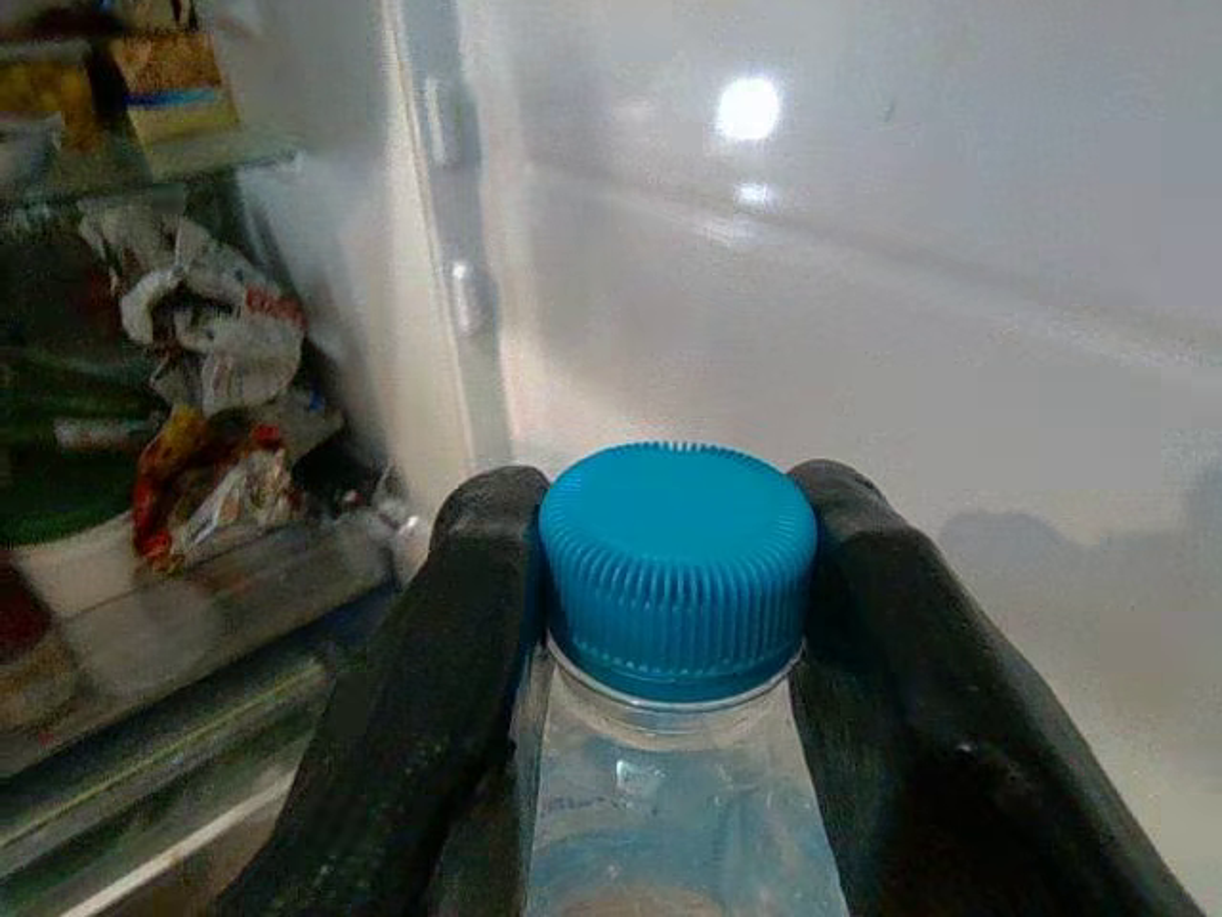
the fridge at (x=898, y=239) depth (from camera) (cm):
17.8
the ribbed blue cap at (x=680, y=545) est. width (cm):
2.5
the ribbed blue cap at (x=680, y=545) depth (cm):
7.4
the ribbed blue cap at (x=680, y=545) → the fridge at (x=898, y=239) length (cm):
13.2
